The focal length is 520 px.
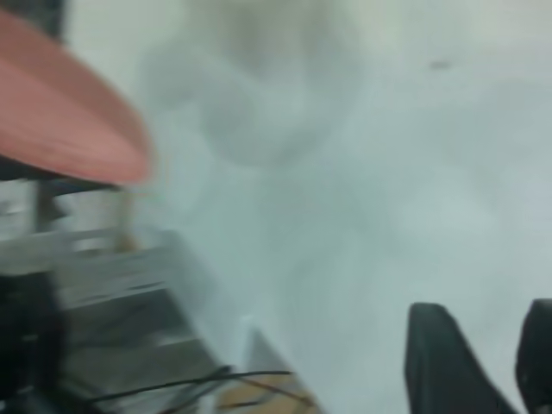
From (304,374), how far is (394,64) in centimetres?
22.3

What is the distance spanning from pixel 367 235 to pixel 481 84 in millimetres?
108

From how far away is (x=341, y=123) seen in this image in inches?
12.66

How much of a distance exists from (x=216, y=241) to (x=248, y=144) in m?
0.102

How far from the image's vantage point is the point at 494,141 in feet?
0.797

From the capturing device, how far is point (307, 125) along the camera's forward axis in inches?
13.67

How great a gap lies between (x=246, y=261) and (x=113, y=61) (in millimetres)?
326

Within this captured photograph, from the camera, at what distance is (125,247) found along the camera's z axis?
0.645 m

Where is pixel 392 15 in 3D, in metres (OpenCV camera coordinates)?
(0.065, -0.105, 0.282)

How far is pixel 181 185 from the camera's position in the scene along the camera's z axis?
50.5 centimetres

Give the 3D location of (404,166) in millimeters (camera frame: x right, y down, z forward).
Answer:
(73, -24, 286)

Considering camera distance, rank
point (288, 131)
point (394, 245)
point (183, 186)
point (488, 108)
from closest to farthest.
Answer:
point (488, 108) → point (394, 245) → point (288, 131) → point (183, 186)

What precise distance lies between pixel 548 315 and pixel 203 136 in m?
0.377

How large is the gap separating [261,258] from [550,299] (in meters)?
0.218

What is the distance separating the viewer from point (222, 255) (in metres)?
0.455

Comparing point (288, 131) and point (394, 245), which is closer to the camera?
point (394, 245)

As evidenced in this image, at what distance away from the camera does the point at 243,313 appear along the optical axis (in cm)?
43.6

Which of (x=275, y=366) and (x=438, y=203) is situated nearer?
(x=438, y=203)

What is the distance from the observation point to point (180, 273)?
1.726ft

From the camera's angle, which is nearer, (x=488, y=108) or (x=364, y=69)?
(x=488, y=108)

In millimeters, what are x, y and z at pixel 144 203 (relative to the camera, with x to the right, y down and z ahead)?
(-140, -9, 582)

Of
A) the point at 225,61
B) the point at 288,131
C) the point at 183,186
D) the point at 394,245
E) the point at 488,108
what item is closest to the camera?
the point at 488,108

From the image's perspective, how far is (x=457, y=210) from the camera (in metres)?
0.263
